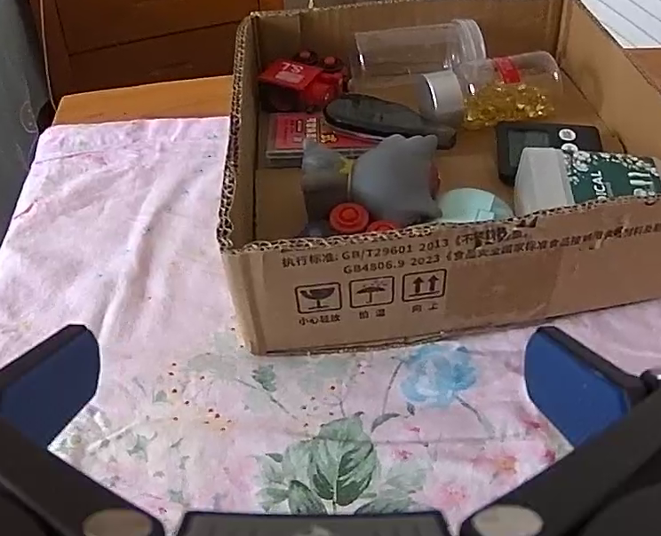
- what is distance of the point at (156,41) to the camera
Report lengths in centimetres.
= 115.5
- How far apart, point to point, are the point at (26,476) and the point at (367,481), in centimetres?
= 22.9
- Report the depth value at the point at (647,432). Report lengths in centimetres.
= 7.9
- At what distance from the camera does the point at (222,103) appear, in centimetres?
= 49.2
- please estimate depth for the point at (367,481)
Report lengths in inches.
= 11.1
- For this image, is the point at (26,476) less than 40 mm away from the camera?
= Nope.
